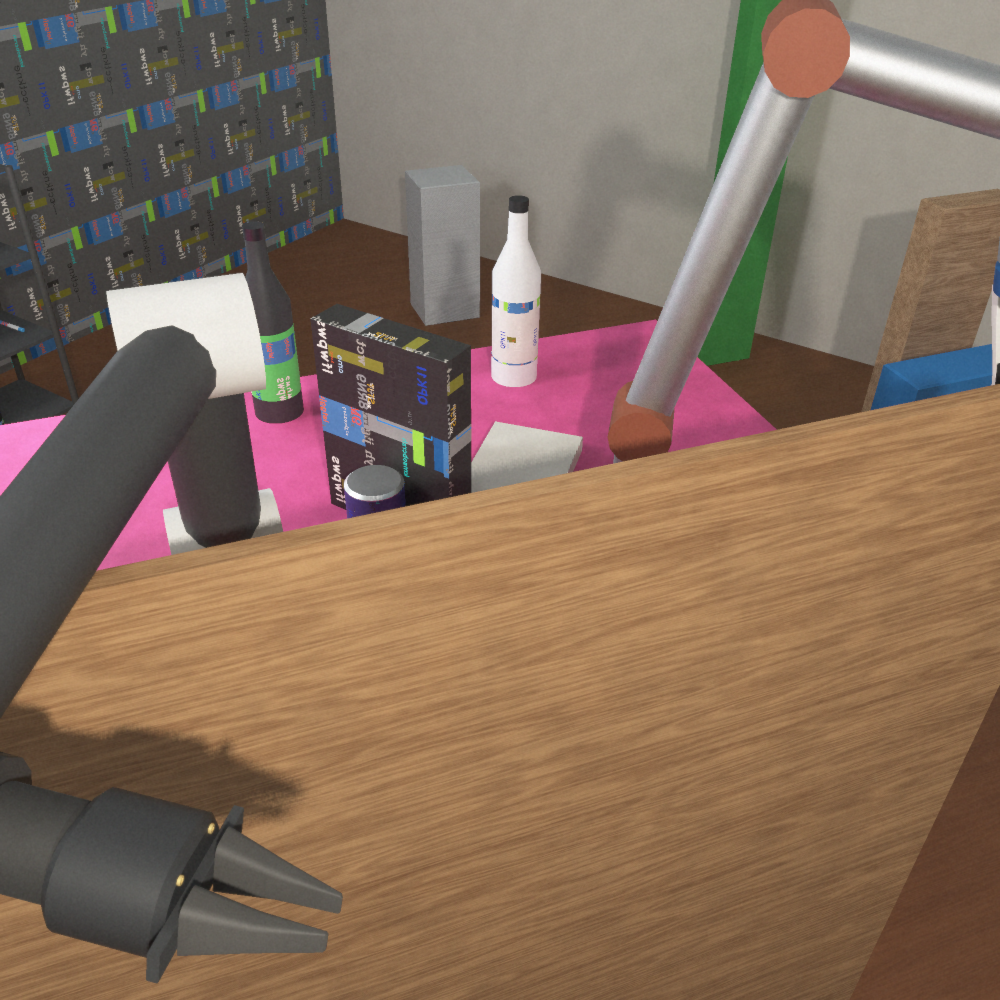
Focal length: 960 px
[request] depth from camera for the box located at <393, 403>
[cm] Just the number.
[reply] 115.6
[request] Camera distance of pixel <109, 347>, in cm? Just the number.
[reply] 348.7
[request] At what distance from the camera does the bottle located at <516, 303> appear, in cm? Just the number.
[reply] 149.9
